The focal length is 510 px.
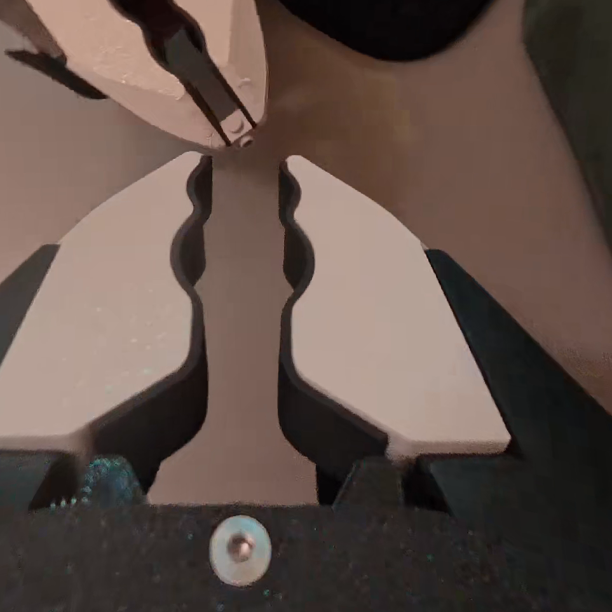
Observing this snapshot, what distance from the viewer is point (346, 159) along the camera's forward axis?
269mm

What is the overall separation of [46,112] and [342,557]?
0.939 feet

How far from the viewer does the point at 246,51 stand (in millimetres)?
138

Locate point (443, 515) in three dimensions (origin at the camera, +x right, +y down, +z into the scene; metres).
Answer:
(0.014, 0.020, 0.061)

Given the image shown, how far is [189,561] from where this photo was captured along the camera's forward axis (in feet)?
0.176

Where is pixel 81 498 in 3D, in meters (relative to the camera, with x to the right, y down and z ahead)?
(-0.026, 0.021, 0.062)

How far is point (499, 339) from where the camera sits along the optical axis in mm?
84

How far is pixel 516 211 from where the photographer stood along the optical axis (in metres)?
0.272

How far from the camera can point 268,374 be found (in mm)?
254

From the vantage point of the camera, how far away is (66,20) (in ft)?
0.443

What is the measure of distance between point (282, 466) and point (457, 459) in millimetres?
190

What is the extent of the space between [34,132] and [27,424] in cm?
25.2

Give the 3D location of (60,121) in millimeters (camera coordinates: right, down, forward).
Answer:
(-139, -104, 260)

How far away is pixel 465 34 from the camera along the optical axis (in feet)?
0.926

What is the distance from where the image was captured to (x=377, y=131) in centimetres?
27.2
